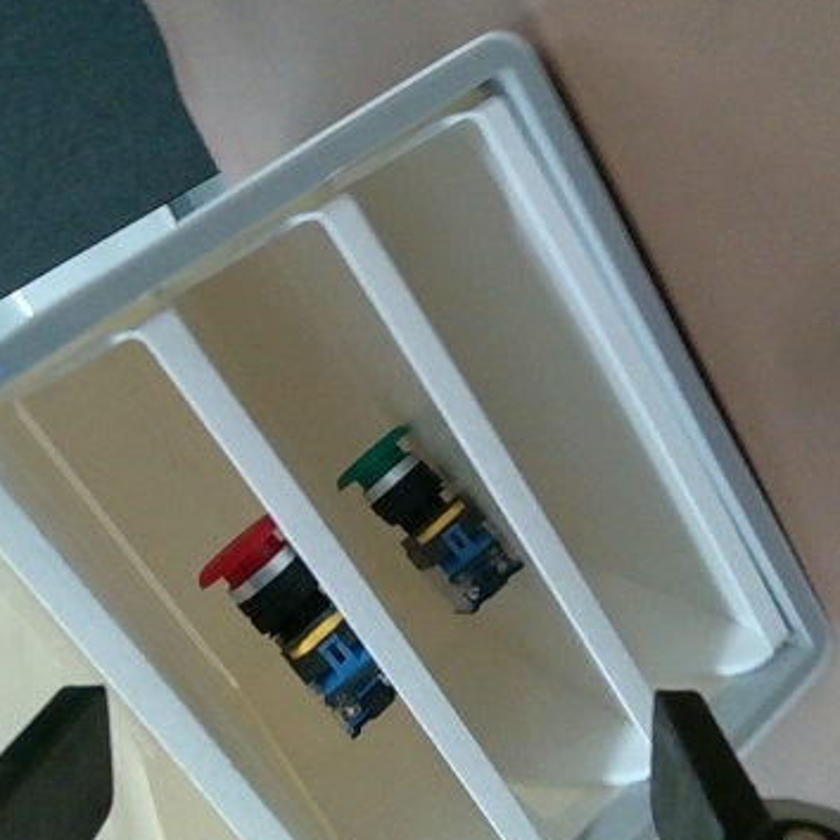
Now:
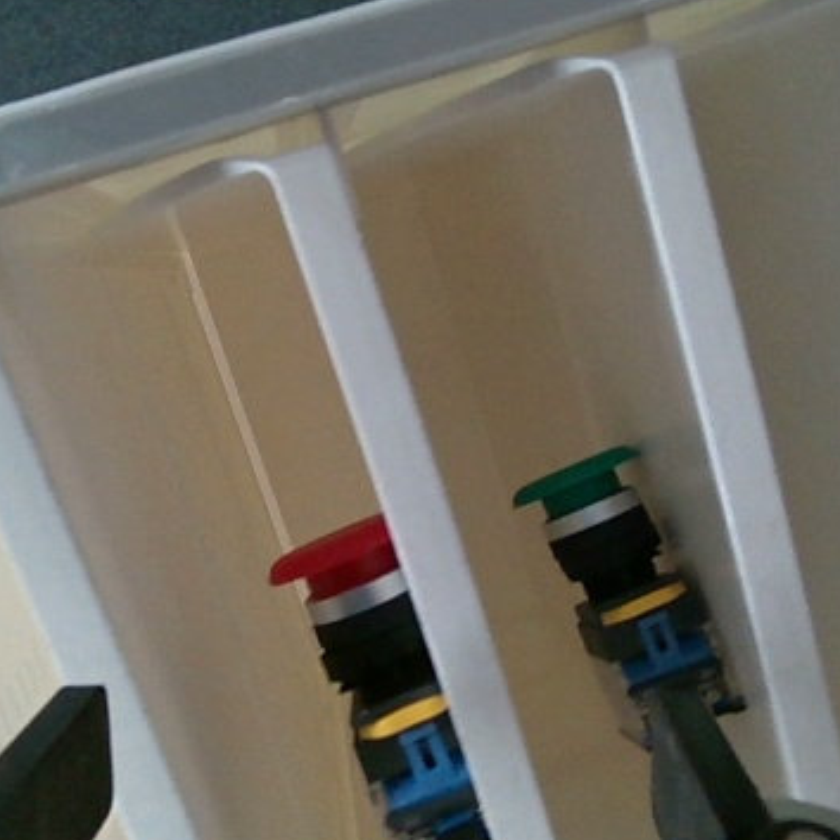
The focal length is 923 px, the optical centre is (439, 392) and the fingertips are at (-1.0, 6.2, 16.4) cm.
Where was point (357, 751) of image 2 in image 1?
[292, 668]
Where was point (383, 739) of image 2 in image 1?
[307, 654]
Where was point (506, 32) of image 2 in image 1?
[255, 219]
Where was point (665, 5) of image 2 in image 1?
[339, 174]
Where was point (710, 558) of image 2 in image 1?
[473, 484]
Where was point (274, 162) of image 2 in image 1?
[141, 329]
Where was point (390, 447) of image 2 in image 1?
[261, 473]
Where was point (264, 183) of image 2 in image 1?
[138, 343]
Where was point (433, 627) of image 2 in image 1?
[319, 570]
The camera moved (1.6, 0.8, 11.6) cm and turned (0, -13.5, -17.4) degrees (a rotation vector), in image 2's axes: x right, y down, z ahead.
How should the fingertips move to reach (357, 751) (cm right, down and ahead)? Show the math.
Match in image 1: (292, 668)
Lens distortion: small
With the camera's turn undone = (292, 668) rotated by (0, 13.5, 17.4) degrees = (433, 640)
Shift in y = 640 - 751 = -111 px
Pixels from centre = 640 - 392 = 248 px
Depth = (focal length × move down - pixels from centre × move ahead) / shift = (923 × 0.8 - 248 × 11.6) / (-111) = (738.4 - 2876.8) / (-111) = -2138.4 / (-111) = 19.3 cm
Right of the camera = (x - centre x) × depth / focal length = (357 - 439) × 19.3 / 923 = -1.7 cm
Down from the camera = (y - centre y) × depth / focal length = (751 - 392) × 19.3 / 923 = 7.5 cm
From the fingertips = (right, down, depth) - fingertips = (-1.7, 7.5, 19.3) - (-1.0, 6.2, 16.4) = (-0.7, 1.3, 2.9) cm
Between the fingers? no
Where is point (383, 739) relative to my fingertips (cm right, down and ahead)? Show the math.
Match in image 1: (307, 654)
Lens distortion: small
With the camera's turn undone = (307, 654) rotated by (0, 13.5, 17.4) degrees = (451, 632)
Shift in y = 632 - 739 = -107 px
Pixels from centre = 632 - 392 = 240 px
Depth = (focal length × move down - pixels from centre × move ahead) / shift = (923 × 0.8 - 240 × 11.6) / (-107) = (738.4 - 2784) / (-107) = -2045.6 / (-107) = 19.1 cm
Right of the camera = (x - centre x) × depth / focal length = (383 - 439) × 19.1 / 923 = -1.2 cm
Down from the camera = (y - centre y) × depth / focal length = (739 - 392) × 19.1 / 923 = 7.2 cm
From the fingertips = (right, down, depth) - fingertips = (-1.2, 7.2, 19.1) - (-1.0, 6.2, 16.4) = (-0.2, 1.0, 2.7) cm
Between the fingers? no
